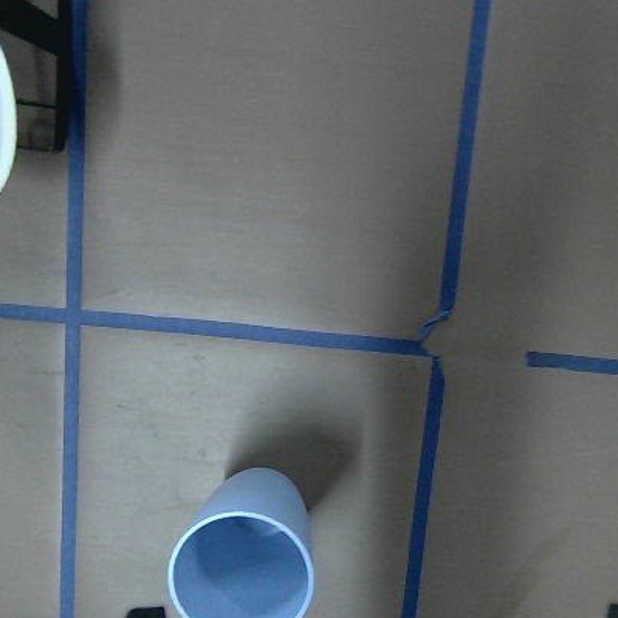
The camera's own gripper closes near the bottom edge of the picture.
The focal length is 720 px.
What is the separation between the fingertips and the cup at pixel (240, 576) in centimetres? Around 30.8 centimeters
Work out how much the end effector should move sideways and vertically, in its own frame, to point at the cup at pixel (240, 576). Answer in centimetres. 7.2 centimeters left, 11.2 centimeters down
